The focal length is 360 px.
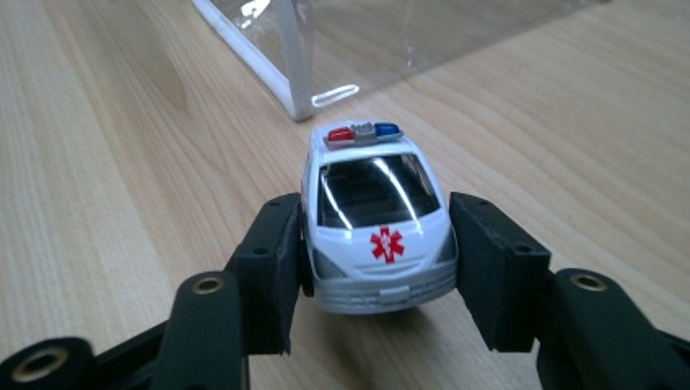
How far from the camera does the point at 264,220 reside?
0.083 m

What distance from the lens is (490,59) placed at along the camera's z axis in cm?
20.7

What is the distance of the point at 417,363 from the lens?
4.38 inches

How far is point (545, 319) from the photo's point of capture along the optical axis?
0.218 ft

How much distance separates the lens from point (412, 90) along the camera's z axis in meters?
0.190

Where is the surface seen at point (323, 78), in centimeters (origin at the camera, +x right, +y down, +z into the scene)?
(-1.2, -6.4, 19.6)

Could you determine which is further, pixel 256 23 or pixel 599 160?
pixel 256 23

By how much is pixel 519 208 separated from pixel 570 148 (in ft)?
0.156

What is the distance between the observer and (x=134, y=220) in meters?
0.143

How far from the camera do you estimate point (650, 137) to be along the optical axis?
6.62 inches

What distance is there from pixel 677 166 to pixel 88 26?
34.2 cm

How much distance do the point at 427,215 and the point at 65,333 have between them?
0.124 m

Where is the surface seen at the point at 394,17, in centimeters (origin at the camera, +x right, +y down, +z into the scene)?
(3.4, -11.9, 23.6)

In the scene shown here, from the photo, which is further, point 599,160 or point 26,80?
point 26,80

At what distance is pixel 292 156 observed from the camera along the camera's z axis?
163 millimetres

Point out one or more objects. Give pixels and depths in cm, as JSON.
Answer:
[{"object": "small white toy ambulance", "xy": [375, 223], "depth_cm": 8.0}]

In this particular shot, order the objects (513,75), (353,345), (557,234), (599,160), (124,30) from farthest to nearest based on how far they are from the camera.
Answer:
(124,30) → (513,75) → (599,160) → (557,234) → (353,345)

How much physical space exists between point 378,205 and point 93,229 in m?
0.123
